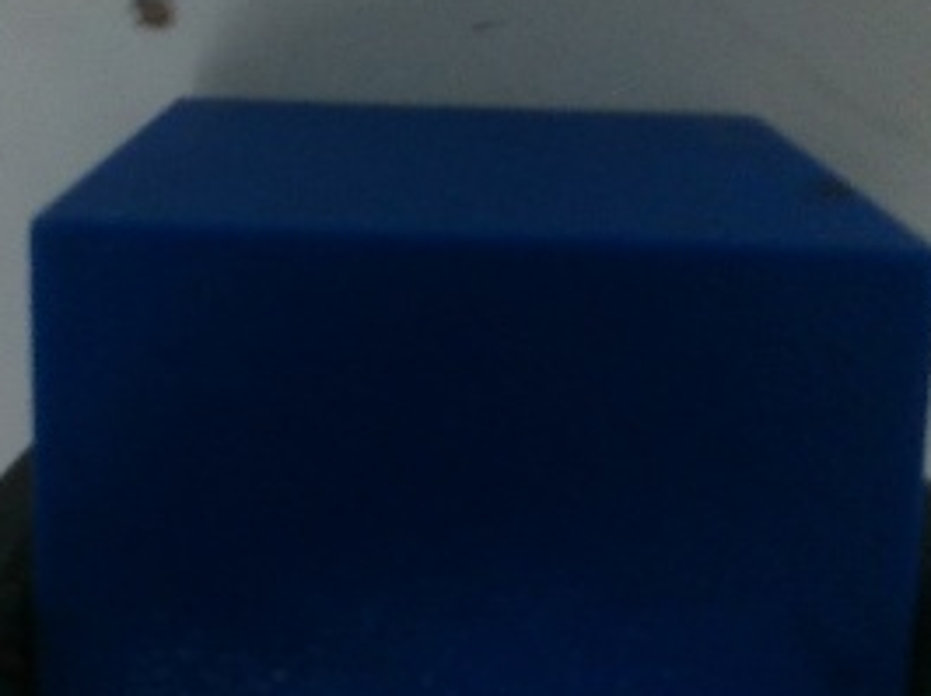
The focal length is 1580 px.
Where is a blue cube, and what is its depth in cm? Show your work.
Position in the image: (484, 449)
Edge pixels: (33, 445), (922, 445)
Size in pixels = 922 - 33 = 889 px
True size ≈ 5.5 cm
Depth = focal length × true size / size in pixels = 1580 × 5.5 / 889 = 9.8 cm
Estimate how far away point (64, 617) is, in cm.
10.1
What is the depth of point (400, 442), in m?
0.10
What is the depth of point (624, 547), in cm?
9.9
